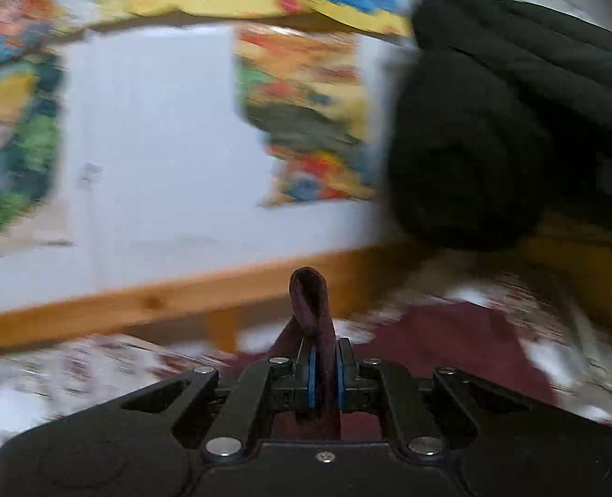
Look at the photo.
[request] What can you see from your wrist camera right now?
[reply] My black gripper is in front of a bunched-up maroon cloth on a patterned bed cover, with a wooden rail, a pale wall with colourful pictures and a dark bulky item behind it.
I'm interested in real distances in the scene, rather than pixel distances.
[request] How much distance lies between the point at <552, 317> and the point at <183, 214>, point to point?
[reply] 626 mm
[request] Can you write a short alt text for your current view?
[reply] A robot gripper at a raised fold of maroon fabric over a patterned bed cover.
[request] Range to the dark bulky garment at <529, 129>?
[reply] 341 mm
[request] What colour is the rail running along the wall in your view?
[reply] The rail is a light orange-brown wood colour.
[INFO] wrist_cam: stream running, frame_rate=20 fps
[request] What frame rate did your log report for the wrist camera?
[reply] The log reported a frame rate of 20 fps.
